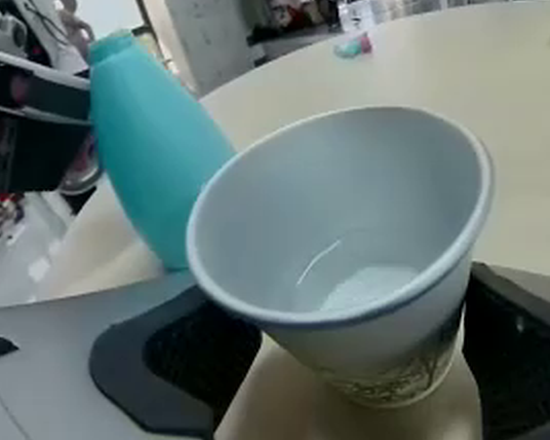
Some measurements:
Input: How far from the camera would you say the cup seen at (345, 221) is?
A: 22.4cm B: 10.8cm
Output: B
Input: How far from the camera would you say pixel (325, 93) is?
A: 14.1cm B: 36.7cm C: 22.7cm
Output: B
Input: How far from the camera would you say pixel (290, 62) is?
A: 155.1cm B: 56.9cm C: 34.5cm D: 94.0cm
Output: B
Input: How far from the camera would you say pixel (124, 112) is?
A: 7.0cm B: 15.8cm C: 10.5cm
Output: B
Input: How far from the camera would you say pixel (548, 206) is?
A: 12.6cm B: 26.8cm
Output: A
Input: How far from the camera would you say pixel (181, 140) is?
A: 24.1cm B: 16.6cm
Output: B
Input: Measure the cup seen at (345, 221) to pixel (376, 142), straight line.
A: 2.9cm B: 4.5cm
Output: A
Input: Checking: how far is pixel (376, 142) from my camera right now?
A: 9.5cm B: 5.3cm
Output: A
